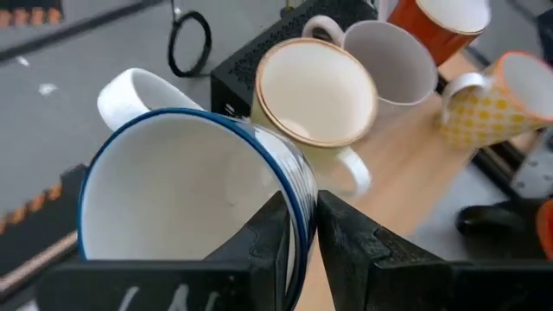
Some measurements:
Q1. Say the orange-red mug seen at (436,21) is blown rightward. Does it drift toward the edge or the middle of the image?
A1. the edge

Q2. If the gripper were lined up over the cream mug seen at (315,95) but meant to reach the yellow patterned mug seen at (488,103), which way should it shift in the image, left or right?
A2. right

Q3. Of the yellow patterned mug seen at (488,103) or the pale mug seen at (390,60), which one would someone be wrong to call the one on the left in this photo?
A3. the yellow patterned mug

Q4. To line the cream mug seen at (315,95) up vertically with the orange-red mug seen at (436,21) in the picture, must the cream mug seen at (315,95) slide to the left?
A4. no

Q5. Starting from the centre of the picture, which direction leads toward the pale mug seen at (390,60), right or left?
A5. right

